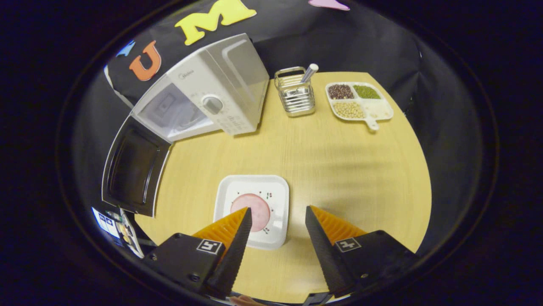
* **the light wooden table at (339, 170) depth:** 9.0 in
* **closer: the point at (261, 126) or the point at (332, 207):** The point at (332, 207)
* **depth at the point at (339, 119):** 11.0 in
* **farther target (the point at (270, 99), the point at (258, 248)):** The point at (270, 99)
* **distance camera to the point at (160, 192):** 14.0 in
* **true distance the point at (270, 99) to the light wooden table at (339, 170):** 12.0 in
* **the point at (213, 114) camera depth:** 10.0 in
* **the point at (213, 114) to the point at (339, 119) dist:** 11.1 in
